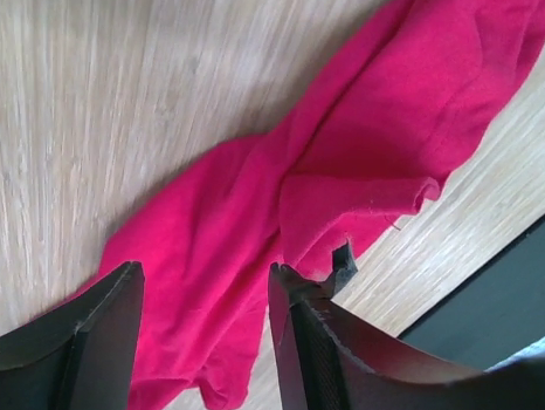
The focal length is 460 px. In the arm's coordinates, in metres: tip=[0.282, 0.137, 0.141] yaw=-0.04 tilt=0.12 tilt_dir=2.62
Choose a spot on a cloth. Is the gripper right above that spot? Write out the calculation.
Cloth: at (400, 109)
Where the gripper would land: (235, 73)
Error right in the picture ≈ 0.079 m
Error up in the picture ≈ 0.002 m
Picture right, in the arm's axes = (cos(yaw), sin(yaw)) = (cos(-0.04), sin(-0.04)) = (0.999, -0.040)
Picture up, in the arm's axes = (-sin(yaw), cos(yaw)) = (0.040, 0.999)
Move = error right × picture right + error up × picture up = 0.079 × (0.999, -0.040) + 0.002 × (0.040, 0.999) = (0.079, -0.001) m
Target = tip + move = (0.282, 0.137) + (0.079, -0.001) = (0.361, 0.136) m
Distance to move = √(0.079² + (-0.001)²) = 0.079 m
Lined up (within 0.02 m)? 0.079 ≥ 0.02, so no
